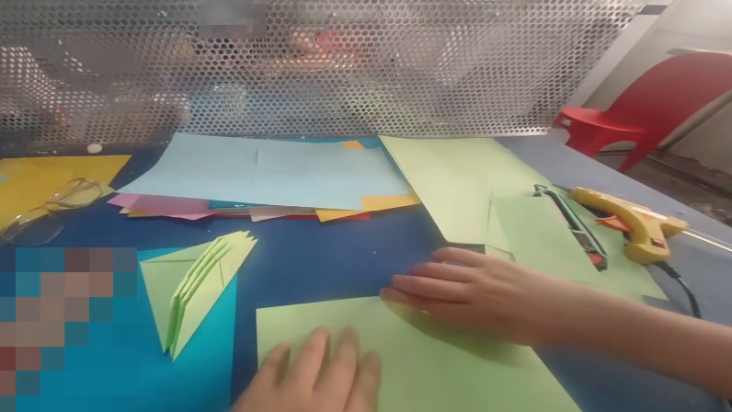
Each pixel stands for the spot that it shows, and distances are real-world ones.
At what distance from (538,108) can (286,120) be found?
0.48 meters

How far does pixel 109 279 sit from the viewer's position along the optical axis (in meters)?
0.26

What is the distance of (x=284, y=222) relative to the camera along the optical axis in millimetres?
343

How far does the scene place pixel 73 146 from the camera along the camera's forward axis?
385mm

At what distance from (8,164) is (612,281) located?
0.80 metres

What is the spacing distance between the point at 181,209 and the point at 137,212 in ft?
0.18

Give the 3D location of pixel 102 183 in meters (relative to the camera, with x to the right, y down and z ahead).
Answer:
(-0.372, -0.037, 0.336)

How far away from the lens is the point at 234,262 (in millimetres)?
274

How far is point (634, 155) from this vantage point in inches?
80.92

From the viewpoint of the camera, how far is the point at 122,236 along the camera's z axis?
0.28m

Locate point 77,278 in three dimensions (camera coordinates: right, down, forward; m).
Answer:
(-0.285, 0.099, 0.247)

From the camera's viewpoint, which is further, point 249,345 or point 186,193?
point 186,193

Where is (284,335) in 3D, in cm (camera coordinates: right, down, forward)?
(-6.9, 13.8, 25.1)

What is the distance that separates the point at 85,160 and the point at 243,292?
40.5 cm

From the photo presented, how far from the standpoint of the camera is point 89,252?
0.811ft

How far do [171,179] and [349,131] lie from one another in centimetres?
33.3

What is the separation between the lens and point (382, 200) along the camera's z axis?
382 mm

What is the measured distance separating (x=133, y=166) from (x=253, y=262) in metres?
0.30

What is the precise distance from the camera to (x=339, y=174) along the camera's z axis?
423mm
